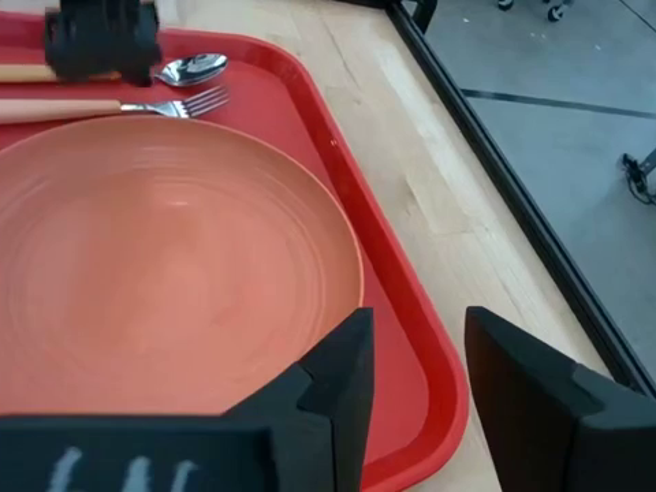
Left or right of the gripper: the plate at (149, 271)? left
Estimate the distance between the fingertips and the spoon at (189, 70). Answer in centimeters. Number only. 38.8
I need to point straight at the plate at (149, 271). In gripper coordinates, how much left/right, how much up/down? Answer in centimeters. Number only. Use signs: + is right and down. -15.7, 5.9
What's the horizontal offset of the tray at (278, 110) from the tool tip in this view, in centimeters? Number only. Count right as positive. -10.7
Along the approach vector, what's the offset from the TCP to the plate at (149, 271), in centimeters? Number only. 16.5
